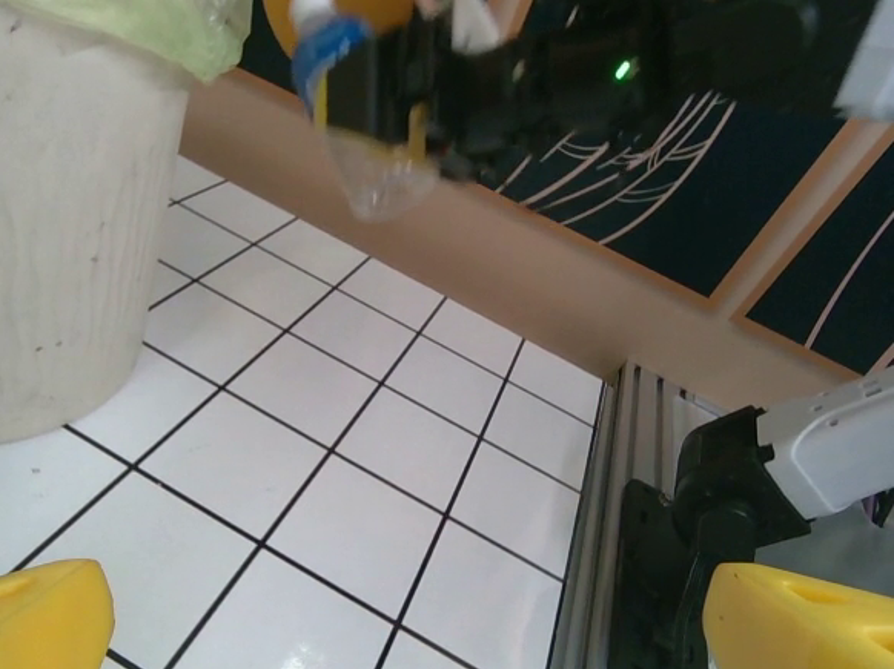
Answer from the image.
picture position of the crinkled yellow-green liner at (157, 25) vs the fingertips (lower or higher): higher
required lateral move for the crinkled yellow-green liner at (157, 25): left
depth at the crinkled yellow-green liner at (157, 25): 0.260 metres
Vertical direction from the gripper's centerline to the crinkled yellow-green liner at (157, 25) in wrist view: up
